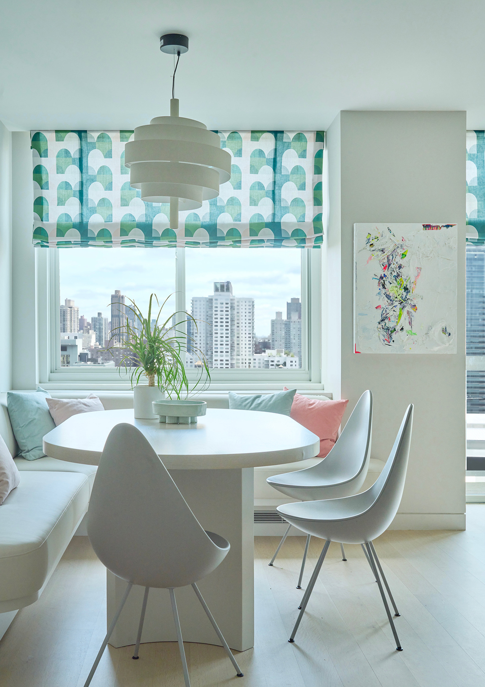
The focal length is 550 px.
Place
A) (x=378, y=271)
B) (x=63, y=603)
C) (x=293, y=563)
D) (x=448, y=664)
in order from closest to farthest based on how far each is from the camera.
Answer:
1. (x=448, y=664)
2. (x=63, y=603)
3. (x=293, y=563)
4. (x=378, y=271)

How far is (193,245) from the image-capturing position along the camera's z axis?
408 centimetres

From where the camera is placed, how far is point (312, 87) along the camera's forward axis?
3279mm

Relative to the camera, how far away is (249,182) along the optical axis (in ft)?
13.4

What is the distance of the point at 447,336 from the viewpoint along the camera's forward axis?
143 inches

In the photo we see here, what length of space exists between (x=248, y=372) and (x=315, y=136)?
1.83 metres

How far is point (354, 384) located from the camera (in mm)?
3674

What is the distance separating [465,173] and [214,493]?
2828 millimetres

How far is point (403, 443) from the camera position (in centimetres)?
200

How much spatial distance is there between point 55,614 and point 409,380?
2488 mm

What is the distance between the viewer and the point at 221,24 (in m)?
2.60

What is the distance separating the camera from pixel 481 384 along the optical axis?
13.8 ft

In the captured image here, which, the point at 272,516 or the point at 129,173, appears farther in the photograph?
the point at 129,173

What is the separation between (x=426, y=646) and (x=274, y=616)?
620 millimetres

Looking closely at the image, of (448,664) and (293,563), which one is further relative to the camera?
(293,563)

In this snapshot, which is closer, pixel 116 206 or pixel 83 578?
pixel 83 578

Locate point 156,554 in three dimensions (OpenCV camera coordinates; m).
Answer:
(-0.24, 0.60, 1.56)

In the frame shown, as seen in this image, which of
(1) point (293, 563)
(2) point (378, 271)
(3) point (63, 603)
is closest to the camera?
(3) point (63, 603)

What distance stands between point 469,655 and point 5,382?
10.7ft

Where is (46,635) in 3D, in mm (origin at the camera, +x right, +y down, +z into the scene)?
(-780, 1160, 2195)

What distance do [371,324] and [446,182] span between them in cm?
108

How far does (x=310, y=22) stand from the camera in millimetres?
2592

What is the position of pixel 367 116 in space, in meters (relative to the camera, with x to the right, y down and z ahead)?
(0.83, -1.50, 3.66)
